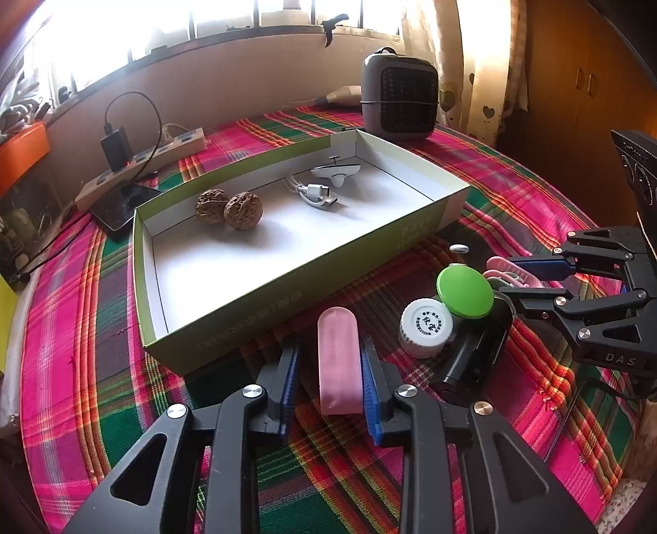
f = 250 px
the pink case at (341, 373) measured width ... 2 cm
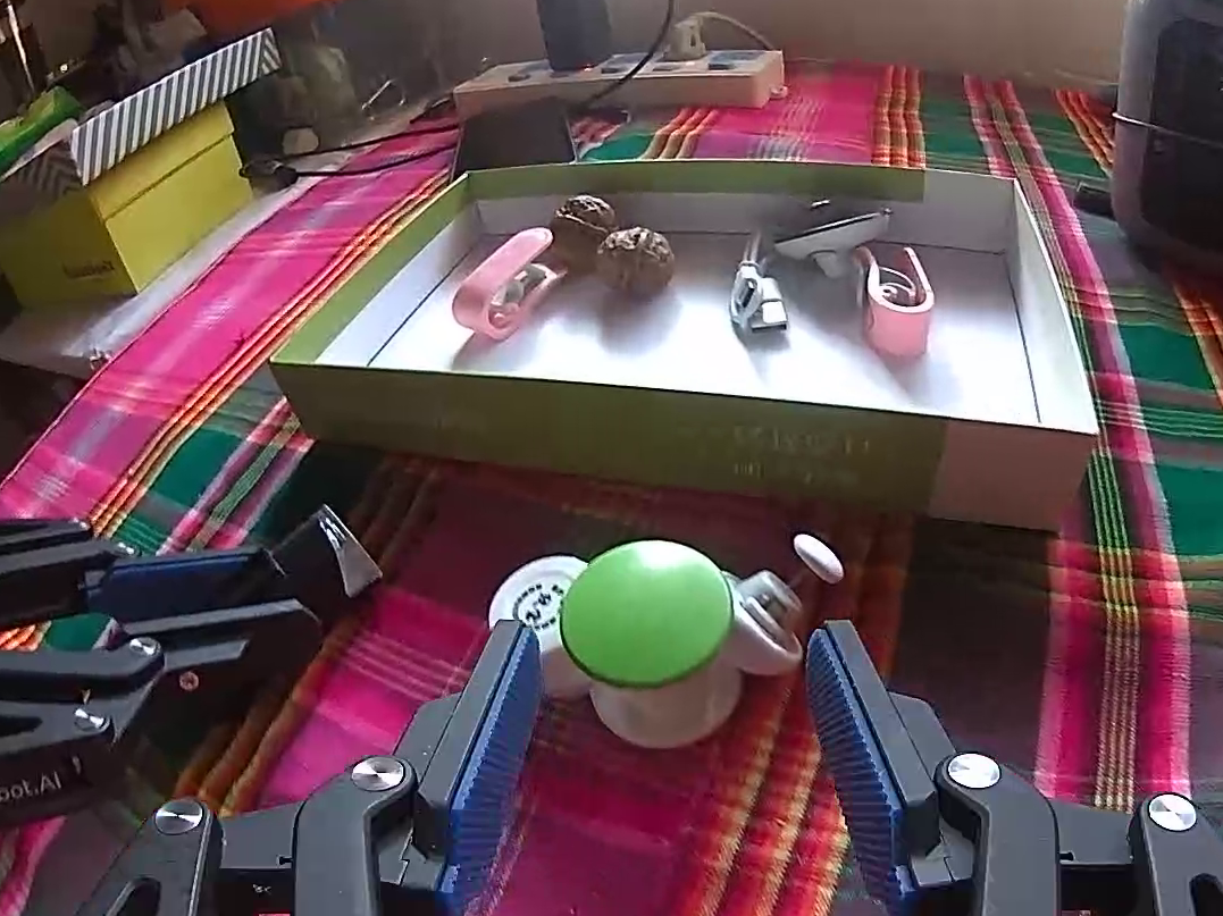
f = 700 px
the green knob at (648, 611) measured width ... 3 cm
